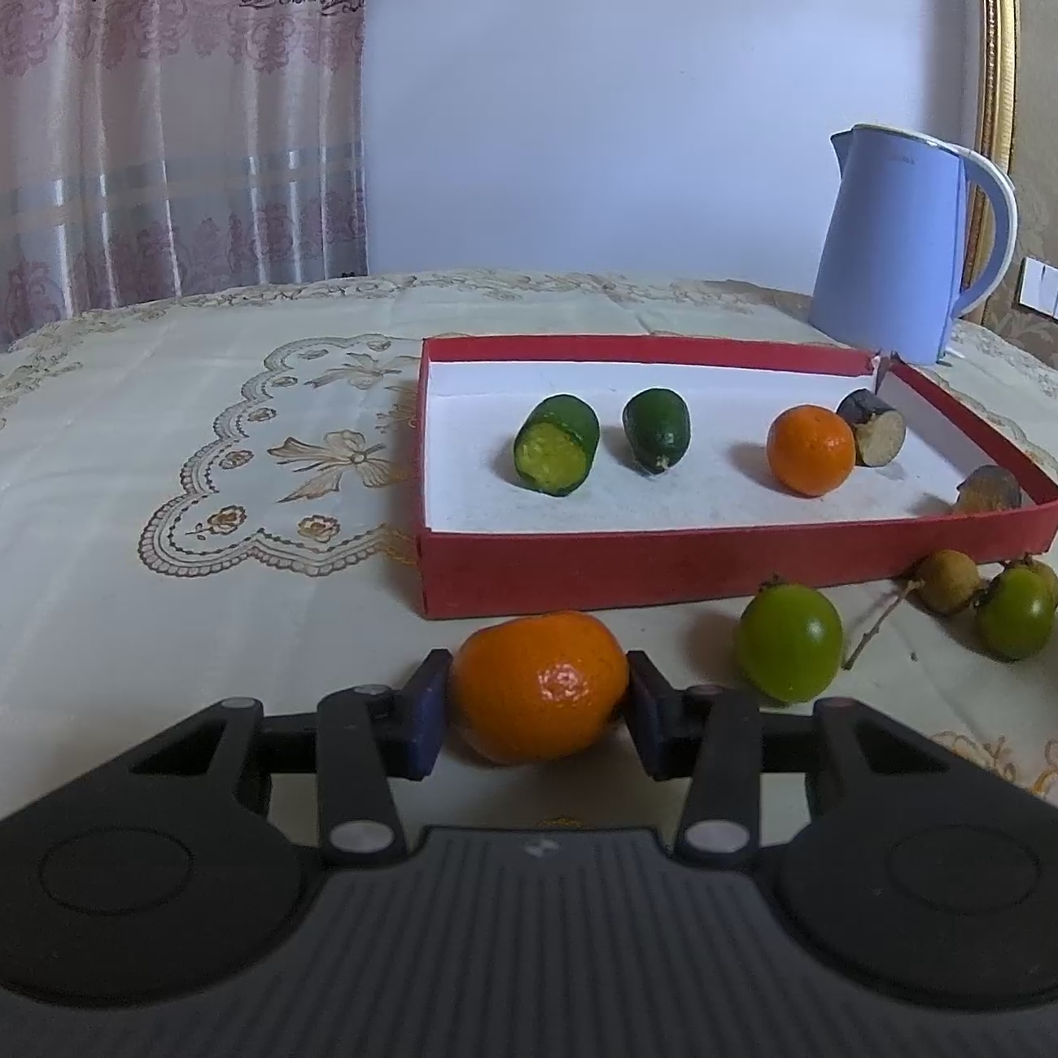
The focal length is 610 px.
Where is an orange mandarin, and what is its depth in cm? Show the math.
Pixel: (539, 688)
Edges: (452, 702), (629, 675)
Span in pixels = √((629 − 452)² + (702 − 675)²) = 179 px
Real span ≈ 3.9 cm
Distance from the camera = focal length × real span ÷ span in pixels = 610 × 3.9 ÷ 179 = 13.3 cm
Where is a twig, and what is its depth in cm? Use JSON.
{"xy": [876, 627], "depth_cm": 18.2}
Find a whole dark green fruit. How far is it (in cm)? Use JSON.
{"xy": [657, 430], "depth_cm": 26.4}
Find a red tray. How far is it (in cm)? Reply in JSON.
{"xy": [640, 566], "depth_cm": 18.6}
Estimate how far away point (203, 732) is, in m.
0.081
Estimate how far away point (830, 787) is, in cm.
7.2
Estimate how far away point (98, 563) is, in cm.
19.9
